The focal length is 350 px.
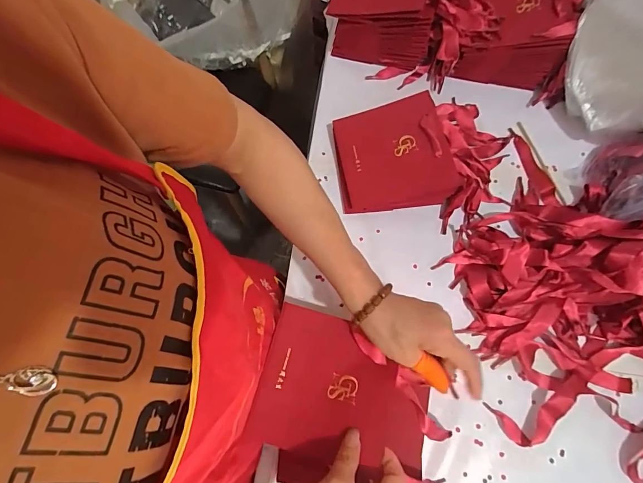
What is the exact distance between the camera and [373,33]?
20.86 inches

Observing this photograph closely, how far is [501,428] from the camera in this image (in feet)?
1.35

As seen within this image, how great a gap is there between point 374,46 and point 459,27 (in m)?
0.12

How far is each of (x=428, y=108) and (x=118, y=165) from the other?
16.64 inches

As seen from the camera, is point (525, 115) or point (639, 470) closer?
point (639, 470)

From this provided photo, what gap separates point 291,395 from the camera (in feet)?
1.21

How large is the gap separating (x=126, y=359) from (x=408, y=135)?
430 millimetres

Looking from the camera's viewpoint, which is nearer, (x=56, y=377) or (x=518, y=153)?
(x=56, y=377)

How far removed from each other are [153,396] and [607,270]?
47.4 centimetres

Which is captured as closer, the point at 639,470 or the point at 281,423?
the point at 281,423

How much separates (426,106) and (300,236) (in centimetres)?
28.4

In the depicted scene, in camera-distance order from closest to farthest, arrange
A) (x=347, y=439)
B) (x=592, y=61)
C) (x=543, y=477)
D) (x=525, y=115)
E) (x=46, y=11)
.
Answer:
(x=46, y=11) < (x=347, y=439) < (x=543, y=477) < (x=592, y=61) < (x=525, y=115)

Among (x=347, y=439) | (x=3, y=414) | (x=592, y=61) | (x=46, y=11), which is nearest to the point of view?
(x=3, y=414)

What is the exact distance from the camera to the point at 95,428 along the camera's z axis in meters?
0.14

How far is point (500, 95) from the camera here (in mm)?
575

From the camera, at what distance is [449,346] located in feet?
0.99

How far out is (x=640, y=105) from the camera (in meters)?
0.46

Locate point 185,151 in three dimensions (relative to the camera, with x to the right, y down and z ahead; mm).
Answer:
(-100, -66, 257)

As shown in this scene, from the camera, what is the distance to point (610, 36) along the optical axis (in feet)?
1.48

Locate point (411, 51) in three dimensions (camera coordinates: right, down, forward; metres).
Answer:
(0.140, -0.295, 0.546)

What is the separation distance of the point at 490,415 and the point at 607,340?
175mm

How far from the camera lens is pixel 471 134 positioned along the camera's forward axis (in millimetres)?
501

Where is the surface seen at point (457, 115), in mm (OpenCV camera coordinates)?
(190, -177, 494)
